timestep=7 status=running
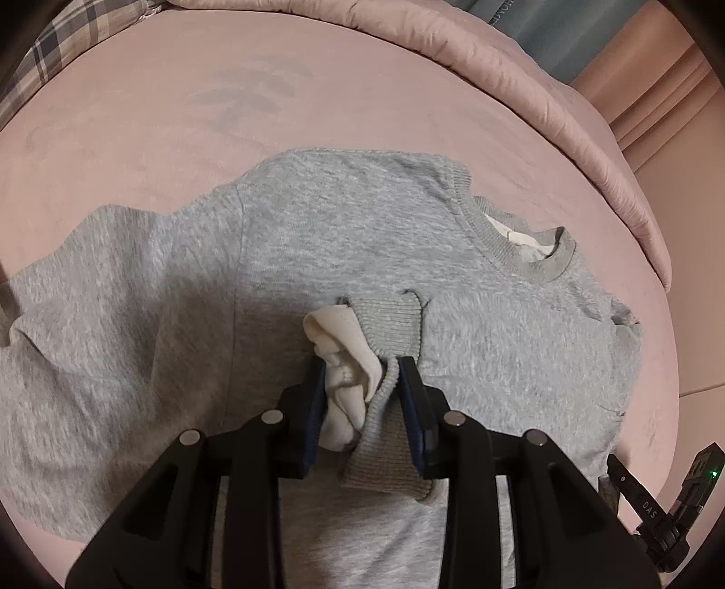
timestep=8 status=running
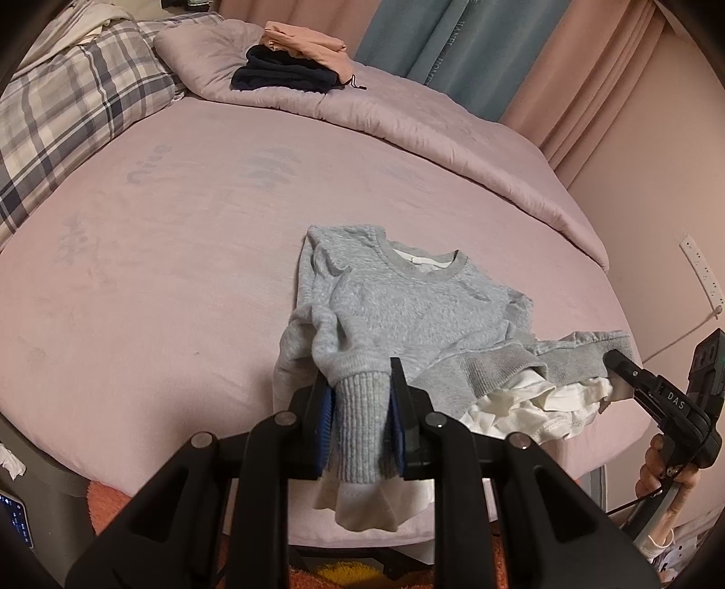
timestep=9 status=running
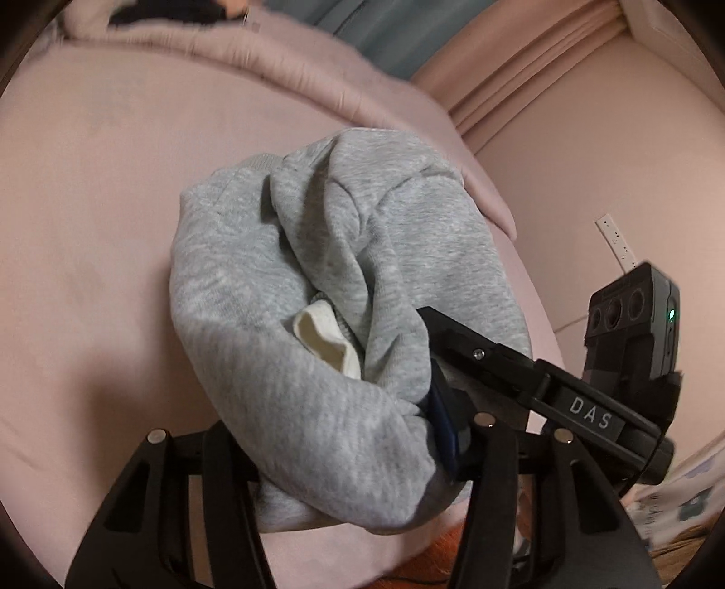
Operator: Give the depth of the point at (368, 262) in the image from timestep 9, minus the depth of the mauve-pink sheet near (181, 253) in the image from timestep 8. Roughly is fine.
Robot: -15 cm
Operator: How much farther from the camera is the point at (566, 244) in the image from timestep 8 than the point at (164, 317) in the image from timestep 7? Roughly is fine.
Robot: 65 cm
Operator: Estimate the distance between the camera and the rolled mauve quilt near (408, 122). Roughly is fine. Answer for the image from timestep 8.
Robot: 60 cm
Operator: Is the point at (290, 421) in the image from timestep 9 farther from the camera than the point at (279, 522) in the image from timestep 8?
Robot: Yes
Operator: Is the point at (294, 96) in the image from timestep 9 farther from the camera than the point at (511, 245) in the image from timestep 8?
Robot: No
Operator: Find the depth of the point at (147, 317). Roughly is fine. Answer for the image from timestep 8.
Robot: 21 cm
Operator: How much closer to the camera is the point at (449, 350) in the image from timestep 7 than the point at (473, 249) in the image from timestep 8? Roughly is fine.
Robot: 34 cm
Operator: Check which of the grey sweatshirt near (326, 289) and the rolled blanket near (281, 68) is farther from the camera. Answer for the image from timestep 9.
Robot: The rolled blanket
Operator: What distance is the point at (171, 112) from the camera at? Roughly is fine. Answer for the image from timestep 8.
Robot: 43 cm
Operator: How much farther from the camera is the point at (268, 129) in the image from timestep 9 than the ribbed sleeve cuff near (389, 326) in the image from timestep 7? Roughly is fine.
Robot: 22 cm
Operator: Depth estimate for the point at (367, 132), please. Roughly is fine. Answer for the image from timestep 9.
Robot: 15 cm
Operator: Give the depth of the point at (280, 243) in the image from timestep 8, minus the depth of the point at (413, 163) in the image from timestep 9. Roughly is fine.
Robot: 18 cm
